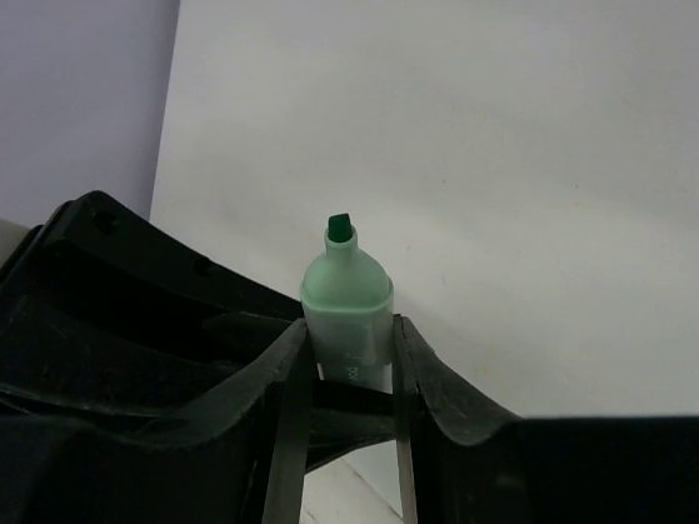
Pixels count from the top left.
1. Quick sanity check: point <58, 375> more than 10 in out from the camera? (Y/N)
N
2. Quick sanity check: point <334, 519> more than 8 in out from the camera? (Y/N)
Y
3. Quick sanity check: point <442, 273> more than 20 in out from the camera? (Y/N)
N
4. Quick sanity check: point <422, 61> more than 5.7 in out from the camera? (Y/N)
Y
